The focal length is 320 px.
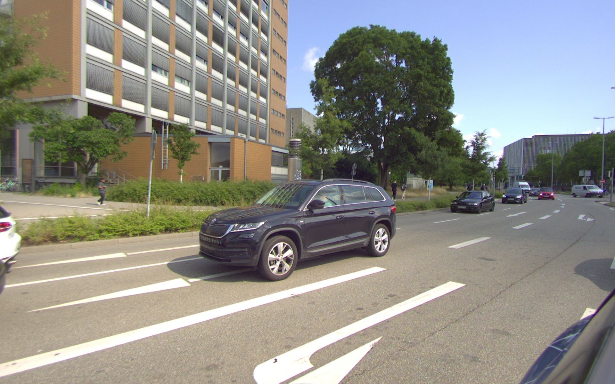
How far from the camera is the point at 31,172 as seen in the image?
2775 centimetres

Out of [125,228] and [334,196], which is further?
[125,228]

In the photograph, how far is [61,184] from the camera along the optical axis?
1052 inches

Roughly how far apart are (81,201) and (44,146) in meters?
7.34

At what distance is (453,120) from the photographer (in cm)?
3209

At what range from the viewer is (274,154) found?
3328 centimetres

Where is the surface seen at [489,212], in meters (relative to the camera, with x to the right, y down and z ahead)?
(11.48, 1.41, 19.62)

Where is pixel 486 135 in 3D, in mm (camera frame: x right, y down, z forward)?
(17555, -4869, 30581)

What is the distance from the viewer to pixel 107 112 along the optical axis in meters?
25.1

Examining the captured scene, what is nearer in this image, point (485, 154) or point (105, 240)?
point (105, 240)

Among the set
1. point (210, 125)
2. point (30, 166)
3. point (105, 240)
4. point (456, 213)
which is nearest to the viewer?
point (105, 240)

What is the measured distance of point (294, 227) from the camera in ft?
17.3

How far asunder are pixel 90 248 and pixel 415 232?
9.57 metres

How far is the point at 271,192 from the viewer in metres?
6.82

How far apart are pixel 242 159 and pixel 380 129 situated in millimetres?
14215

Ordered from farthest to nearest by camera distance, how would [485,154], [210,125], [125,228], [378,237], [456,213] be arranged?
[210,125]
[485,154]
[456,213]
[125,228]
[378,237]

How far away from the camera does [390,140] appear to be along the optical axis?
30776mm

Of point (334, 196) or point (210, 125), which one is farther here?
point (210, 125)

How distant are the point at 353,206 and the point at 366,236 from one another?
761 millimetres

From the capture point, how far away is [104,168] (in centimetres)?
2942

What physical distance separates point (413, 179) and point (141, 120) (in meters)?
37.5

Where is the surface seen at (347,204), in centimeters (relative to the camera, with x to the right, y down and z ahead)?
(89, 32, 638)

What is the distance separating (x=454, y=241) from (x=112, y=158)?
963 inches
